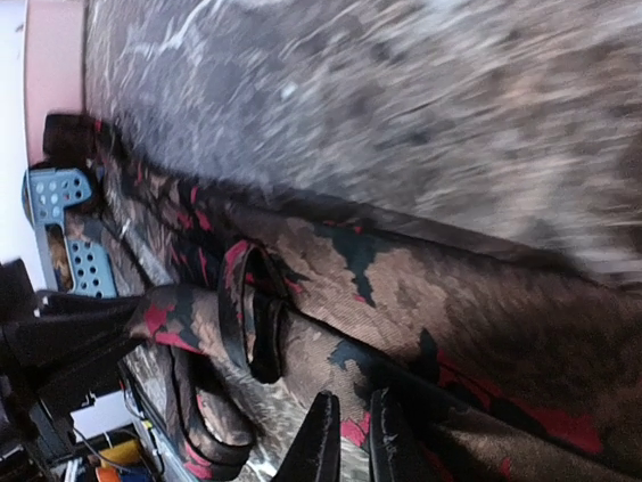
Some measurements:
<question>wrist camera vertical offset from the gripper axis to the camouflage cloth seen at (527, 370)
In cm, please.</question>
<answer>Looks like 3.2cm up.</answer>
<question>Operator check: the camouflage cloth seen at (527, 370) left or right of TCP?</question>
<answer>right</answer>
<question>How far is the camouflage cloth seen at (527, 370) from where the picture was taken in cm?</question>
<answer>I'd say 6.5cm.</answer>
